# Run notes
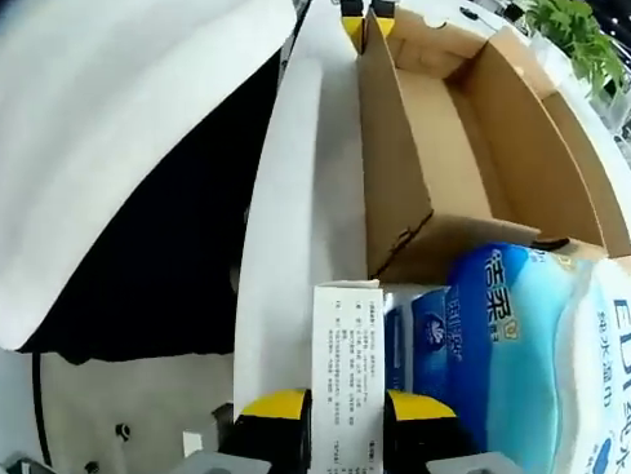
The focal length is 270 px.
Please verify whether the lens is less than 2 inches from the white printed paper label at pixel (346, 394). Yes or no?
no
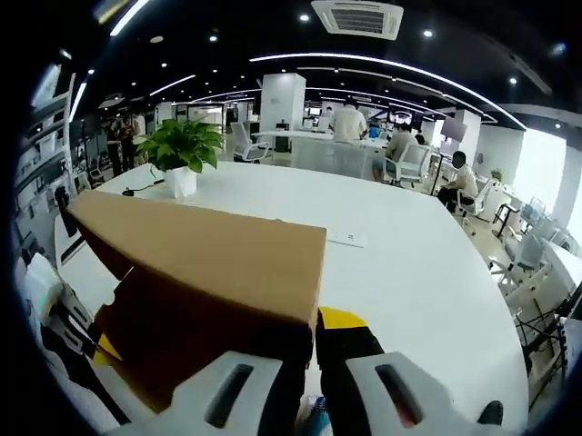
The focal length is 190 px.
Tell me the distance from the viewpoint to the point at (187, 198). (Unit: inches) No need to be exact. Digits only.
26
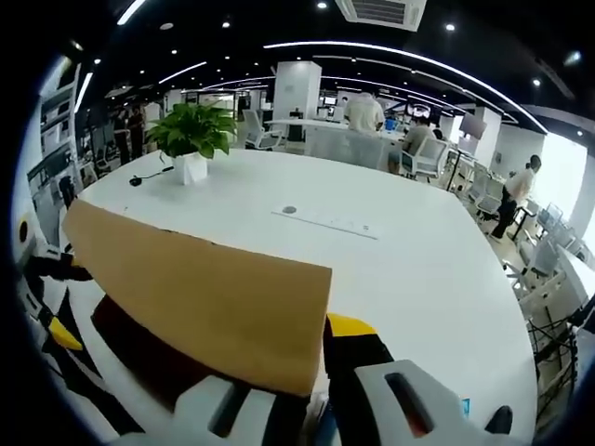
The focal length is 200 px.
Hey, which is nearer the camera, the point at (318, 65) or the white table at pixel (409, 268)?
white table at pixel (409, 268)
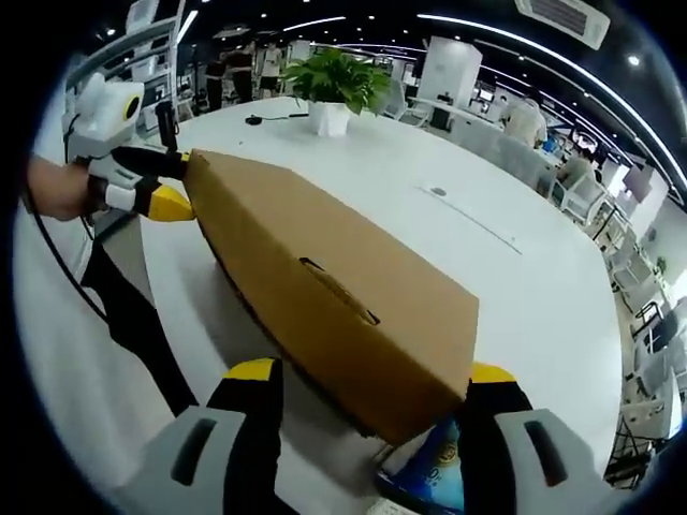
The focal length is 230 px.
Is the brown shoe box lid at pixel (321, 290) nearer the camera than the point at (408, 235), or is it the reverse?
brown shoe box lid at pixel (321, 290)
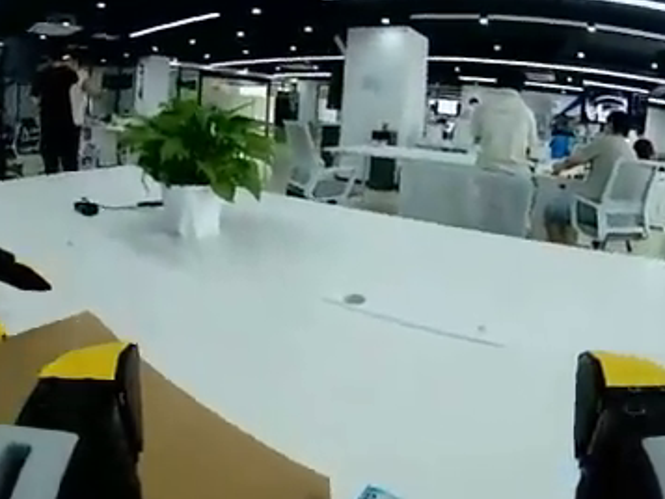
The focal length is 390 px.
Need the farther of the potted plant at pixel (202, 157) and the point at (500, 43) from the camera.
point at (500, 43)
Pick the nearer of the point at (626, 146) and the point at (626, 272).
point at (626, 272)
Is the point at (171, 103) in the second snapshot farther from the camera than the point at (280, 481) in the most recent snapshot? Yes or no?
yes
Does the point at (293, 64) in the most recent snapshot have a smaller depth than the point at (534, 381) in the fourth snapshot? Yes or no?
no
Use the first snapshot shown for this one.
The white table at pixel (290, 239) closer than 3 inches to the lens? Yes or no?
no
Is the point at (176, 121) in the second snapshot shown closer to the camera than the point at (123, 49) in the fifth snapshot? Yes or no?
yes
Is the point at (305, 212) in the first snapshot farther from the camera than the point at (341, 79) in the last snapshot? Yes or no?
no
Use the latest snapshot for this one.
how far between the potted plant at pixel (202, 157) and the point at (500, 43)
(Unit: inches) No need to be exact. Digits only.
222
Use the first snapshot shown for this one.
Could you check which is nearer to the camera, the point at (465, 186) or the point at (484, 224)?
point at (484, 224)
